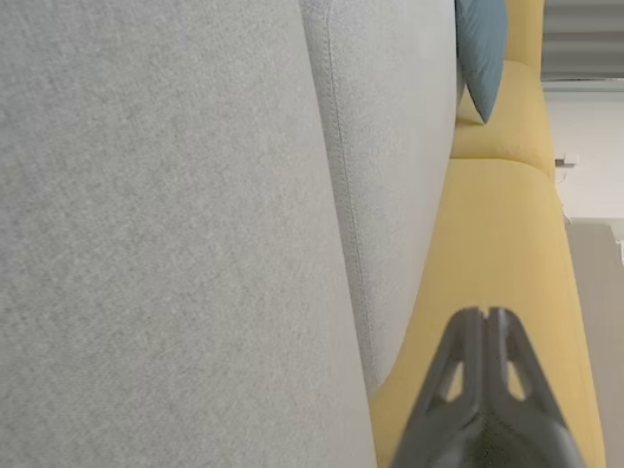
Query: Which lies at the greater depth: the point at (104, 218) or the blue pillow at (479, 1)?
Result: the blue pillow at (479, 1)
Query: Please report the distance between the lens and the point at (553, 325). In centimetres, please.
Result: 97.7 centimetres
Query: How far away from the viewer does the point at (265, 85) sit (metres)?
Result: 0.325 metres
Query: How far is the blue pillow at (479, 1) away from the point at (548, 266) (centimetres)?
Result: 82.7 centimetres
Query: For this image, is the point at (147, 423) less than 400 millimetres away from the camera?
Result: yes
